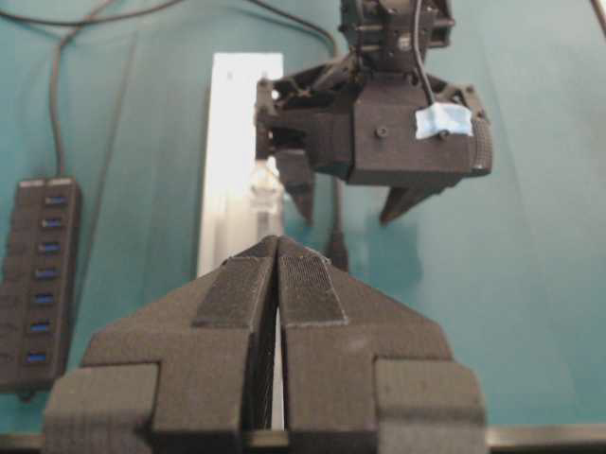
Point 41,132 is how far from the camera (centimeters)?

52.4 cm

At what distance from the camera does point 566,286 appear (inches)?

17.3 in

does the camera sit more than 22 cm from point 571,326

Yes

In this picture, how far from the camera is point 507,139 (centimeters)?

52.6 cm

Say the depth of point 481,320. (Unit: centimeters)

42.2 cm

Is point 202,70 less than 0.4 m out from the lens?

No

